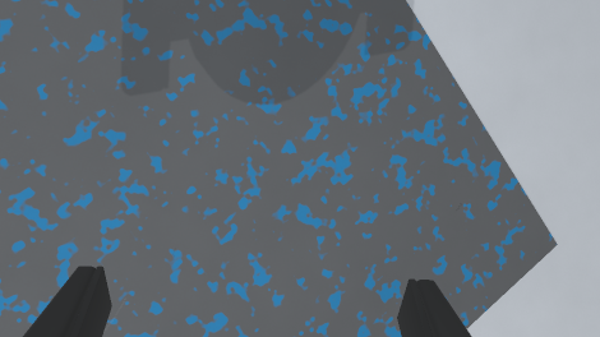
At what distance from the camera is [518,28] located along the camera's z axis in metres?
0.280

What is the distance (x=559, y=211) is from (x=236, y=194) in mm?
188

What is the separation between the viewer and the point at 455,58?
0.268 metres

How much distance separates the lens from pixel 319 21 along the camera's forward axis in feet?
0.791

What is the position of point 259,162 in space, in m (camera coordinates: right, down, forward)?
(-0.020, -0.003, 0.236)

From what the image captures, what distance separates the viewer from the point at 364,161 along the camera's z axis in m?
0.253

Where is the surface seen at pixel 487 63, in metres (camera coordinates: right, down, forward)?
(0.101, -0.058, 0.274)

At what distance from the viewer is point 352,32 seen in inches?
9.73

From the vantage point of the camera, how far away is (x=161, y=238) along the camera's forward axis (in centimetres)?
22.4

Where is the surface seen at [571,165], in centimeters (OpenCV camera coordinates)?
(15.5, -0.2, 29.6)

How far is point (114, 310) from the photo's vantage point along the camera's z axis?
0.718 ft

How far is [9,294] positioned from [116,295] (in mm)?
45

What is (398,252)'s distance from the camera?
0.263m

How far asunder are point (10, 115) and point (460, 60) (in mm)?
223

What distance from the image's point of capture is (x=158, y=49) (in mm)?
218
